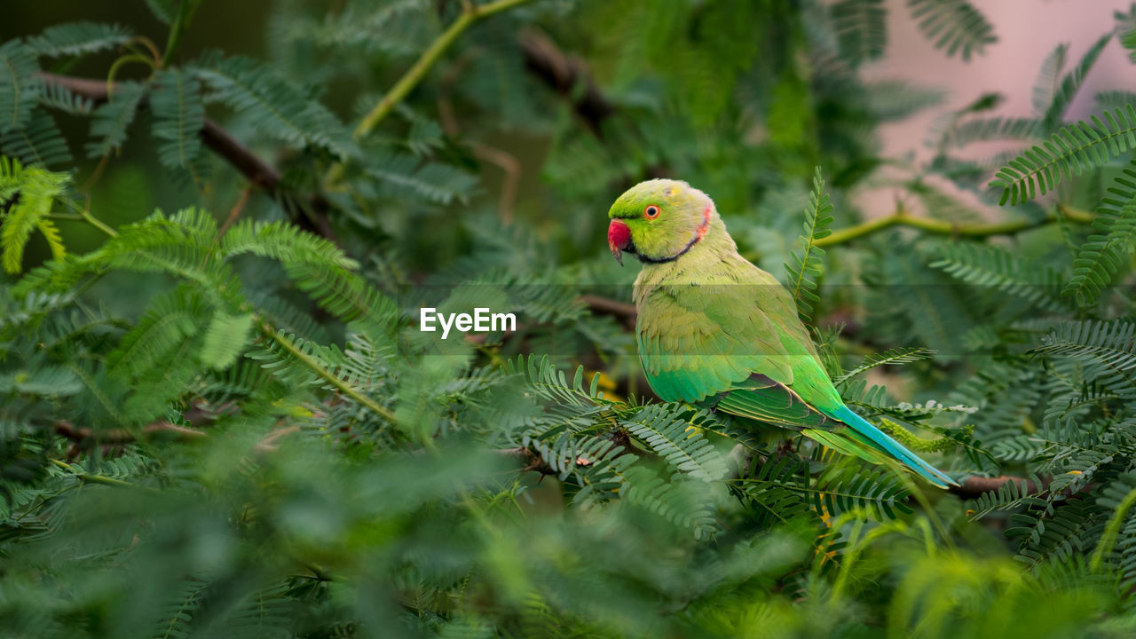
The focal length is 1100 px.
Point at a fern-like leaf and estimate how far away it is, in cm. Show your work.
Position in the image: (272, 104)
Opposite edges: (198, 61), (356, 152)
Span in the image = √((356 − 198)² + (152 − 61)²) = 182 px
Real span ≈ 13.2 cm
Distance from the camera = focal length × real span ÷ span in the image = 1100 × 13.2 ÷ 182 = 79.8 cm
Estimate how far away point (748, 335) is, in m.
0.64
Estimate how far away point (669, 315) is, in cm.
68.1
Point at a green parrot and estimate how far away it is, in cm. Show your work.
Position in the image: (730, 327)
Opposite edges: (615, 203), (942, 486)
Span in the image = √((942 − 615)² + (486 − 203)²) = 432 px
Real span ≈ 25.8 cm
Distance from the camera = focal length × real span ÷ span in the image = 1100 × 25.8 ÷ 432 = 65.7 cm
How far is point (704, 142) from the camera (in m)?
1.00
